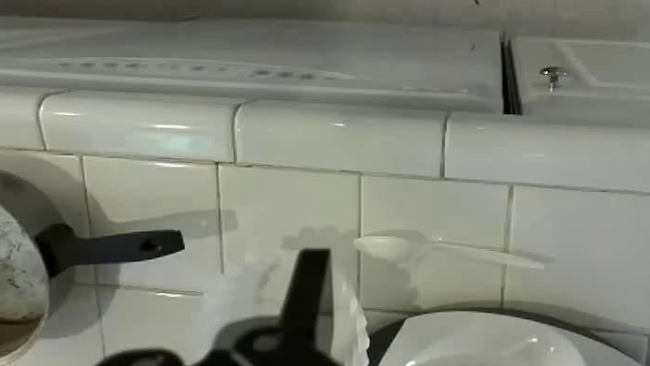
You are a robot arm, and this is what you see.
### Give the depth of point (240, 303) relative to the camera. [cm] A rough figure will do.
54 centimetres

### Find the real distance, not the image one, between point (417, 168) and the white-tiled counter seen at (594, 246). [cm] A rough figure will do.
14 centimetres

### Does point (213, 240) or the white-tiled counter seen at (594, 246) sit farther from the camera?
Point (213, 240)

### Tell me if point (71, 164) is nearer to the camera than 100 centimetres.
Yes

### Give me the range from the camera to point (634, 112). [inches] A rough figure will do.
20 inches

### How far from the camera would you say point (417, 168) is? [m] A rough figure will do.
0.49 metres

